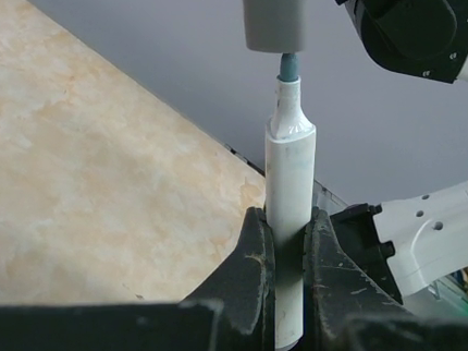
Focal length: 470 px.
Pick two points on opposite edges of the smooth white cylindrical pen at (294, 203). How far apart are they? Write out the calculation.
True span ≈ 1.2 cm
Edge pixels: (266, 203), (312, 203)
Span in the image = 312 - 266 = 46 px
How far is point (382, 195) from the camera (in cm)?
74.4
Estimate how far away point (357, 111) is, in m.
0.682
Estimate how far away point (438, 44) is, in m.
0.247
